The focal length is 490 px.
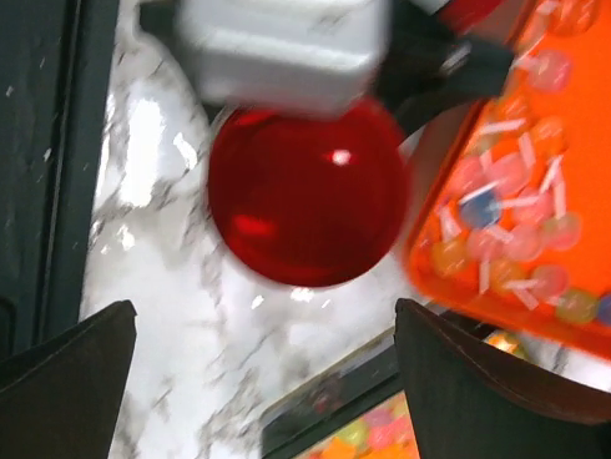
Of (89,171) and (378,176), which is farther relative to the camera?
(89,171)

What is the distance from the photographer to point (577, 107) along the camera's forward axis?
0.27 metres

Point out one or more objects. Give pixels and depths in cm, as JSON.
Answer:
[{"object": "lid", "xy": [307, 195], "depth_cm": 14.3}, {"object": "orange tray", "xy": [579, 157], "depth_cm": 27.9}]

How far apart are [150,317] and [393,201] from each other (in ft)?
0.68

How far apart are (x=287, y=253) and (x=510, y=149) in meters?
0.18

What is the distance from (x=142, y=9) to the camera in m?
0.15

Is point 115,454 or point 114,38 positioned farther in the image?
point 115,454

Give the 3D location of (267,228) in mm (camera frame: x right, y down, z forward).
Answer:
(-11, 0, 146)

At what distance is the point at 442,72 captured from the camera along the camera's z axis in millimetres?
112

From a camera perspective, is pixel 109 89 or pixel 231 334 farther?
pixel 231 334

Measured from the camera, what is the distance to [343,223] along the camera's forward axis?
0.15 m

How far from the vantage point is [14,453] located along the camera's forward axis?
0.08m

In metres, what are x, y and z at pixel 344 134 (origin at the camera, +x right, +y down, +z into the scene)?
(0.011, -0.027, 0.138)

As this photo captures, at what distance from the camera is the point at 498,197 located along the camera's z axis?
11.04 inches

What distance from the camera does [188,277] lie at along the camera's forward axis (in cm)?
29.2

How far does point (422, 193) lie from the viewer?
24.5cm

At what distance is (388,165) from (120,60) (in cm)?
17.8

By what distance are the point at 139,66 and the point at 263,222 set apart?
0.16 meters
